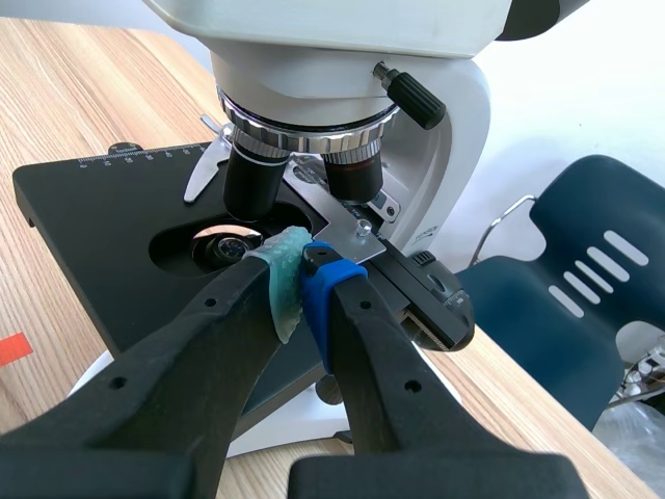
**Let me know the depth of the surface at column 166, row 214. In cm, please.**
Its depth is about 17.5 cm.

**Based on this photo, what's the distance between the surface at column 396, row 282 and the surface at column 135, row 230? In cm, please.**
11.7 cm

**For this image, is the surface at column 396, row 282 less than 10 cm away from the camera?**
No

